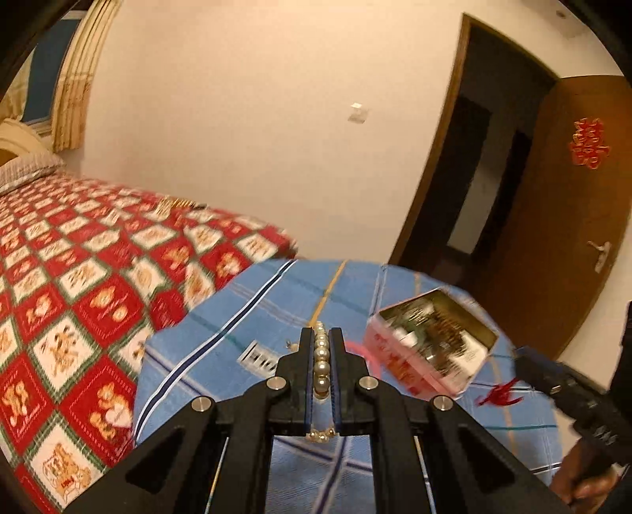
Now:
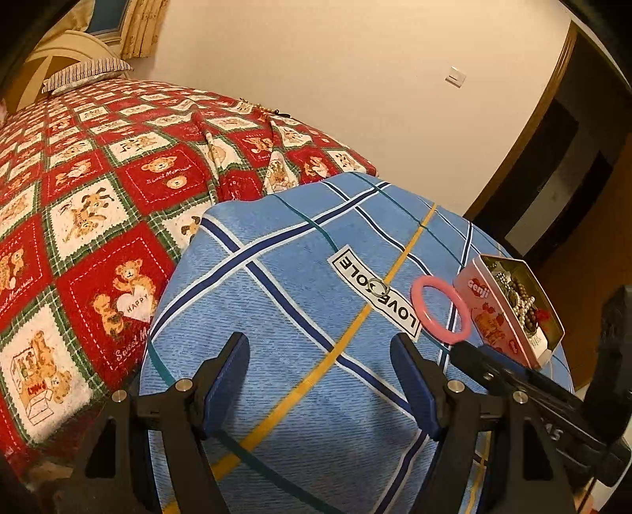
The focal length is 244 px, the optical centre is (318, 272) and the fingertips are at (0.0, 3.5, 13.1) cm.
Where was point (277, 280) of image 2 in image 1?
[202, 386]
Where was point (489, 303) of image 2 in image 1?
[393, 353]
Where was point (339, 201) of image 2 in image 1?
[243, 302]
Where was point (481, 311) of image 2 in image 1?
[389, 361]
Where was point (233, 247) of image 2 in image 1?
[168, 369]
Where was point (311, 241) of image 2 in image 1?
[222, 349]
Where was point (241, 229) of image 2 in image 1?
[171, 354]
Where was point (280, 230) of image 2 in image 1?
[198, 346]
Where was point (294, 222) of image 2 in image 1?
[208, 336]
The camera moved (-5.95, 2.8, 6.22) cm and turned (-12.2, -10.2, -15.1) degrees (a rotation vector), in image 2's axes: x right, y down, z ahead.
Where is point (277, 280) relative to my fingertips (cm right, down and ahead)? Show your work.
In image 1: (202, 386)
Lens distortion: too large to triangulate
Depth ≈ 14.7 cm
Right of the camera = (x - centre x) * depth / focal length = (277 - 318) * 14.7 / 244 = -2.5 cm
Down from the camera = (y - centre y) * depth / focal length = (280 - 272) * 14.7 / 244 = 0.5 cm
Offset = (right, down, depth) - fingertips = (-2.5, 0.5, 14.7) - (0.0, 3.5, 13.1) = (-2.5, -3.0, 1.6) cm
Between the fingers? no
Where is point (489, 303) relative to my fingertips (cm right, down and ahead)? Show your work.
In image 1: (393, 353)
Lens distortion: too large to triangulate
Depth ≈ 20.4 cm
Right of the camera ≈ 17.5 cm
Down from the camera ≈ 3.1 cm
Offset = (right, down, depth) - fingertips = (17.5, 3.1, 20.4) - (0.0, 3.5, 13.1) = (17.5, -0.4, 7.3) cm
Between the fingers? no
